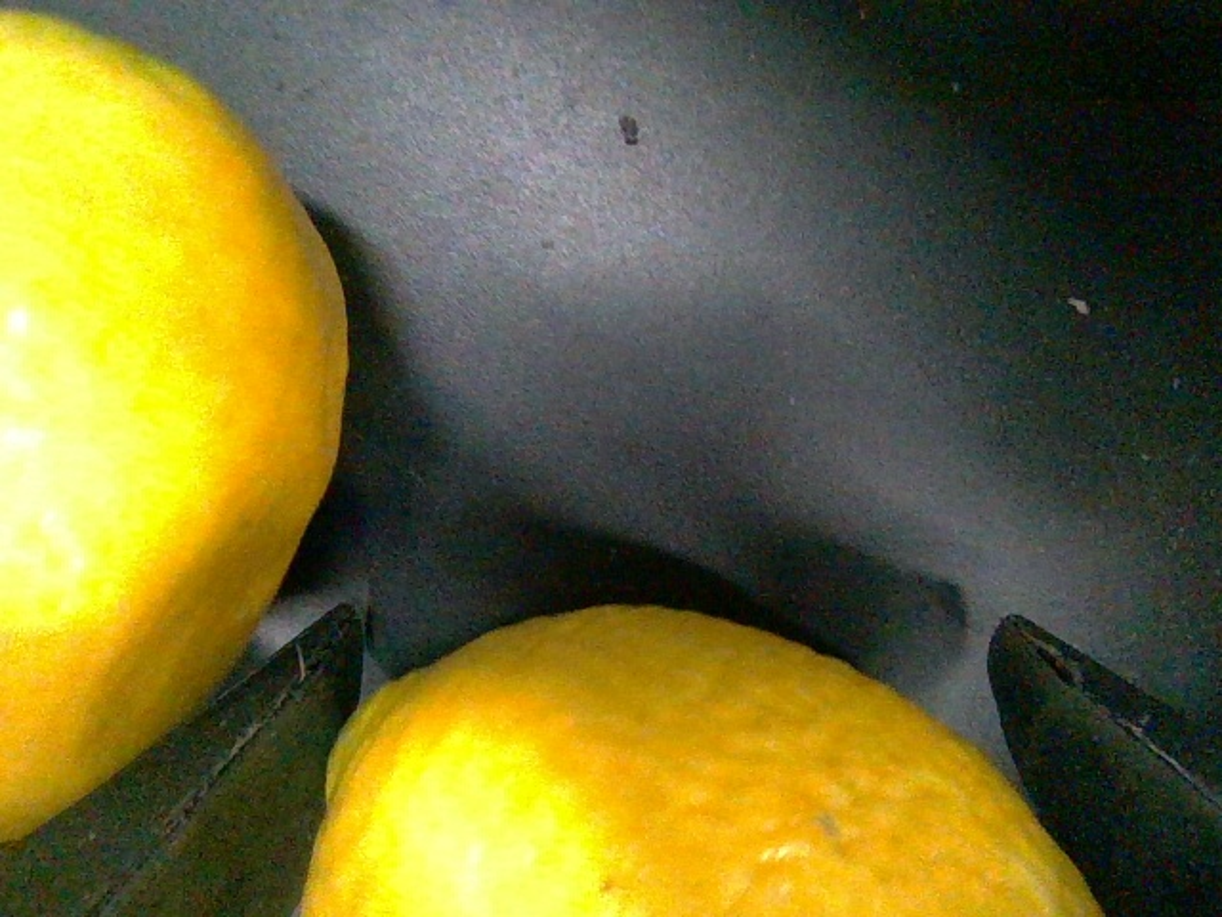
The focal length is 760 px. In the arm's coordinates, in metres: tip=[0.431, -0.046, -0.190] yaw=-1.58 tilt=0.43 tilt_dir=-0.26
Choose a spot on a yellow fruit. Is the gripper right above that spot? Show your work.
Yellow fruit: at (176, 339)
Where the gripper would land: (671, 638)
Error right in the image: about -0.047 m
Error up in the image: about 0.037 m
Image right, in the arm's axes = (cos(yaw), sin(yaw)) = (cos(-1.58), sin(-1.58)) = (-0.009, -1.000)
Image up, in the arm's axes = (-sin(yaw), cos(yaw)) = (1.000, -0.009)
Move = error right * image right + error up * image up = -0.047 * (-0.009, -1.000) + 0.037 * (1.000, -0.009) = (0.037, 0.047) m
Goal = tip + move = (0.431, -0.046) + (0.037, 0.047) = (0.468, 0.001) m
Distance to move = sqrt(0.037^2 + 0.047^2) = 0.060 m
Lined up (within 0.02 m)? 0.060 >= 0.02, so no
